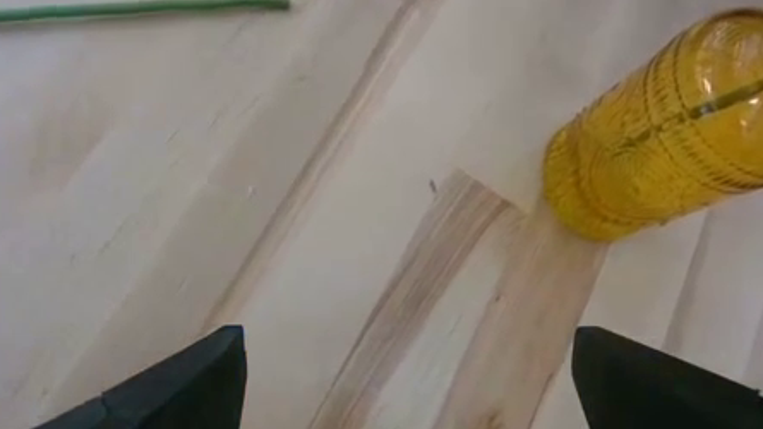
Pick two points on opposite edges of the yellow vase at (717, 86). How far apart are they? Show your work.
Actual size ≈ 6.0 cm
Opposite edges: (695, 25), (754, 190)
Apparent size = √((754 - 695)² + (190 - 25)²) = 175 px
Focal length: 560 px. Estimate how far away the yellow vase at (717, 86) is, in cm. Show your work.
Distance from the camera = focal length × actual size / apparent size = 560 × 6.0 / 175 = 19.2 cm
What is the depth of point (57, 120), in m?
0.222
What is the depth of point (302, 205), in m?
0.237
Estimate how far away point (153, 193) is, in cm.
22.4
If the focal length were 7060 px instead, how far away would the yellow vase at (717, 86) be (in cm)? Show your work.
Distance from the camera = focal length × actual size / apparent size = 7060 × 6.0 / 175 = 242.1 cm
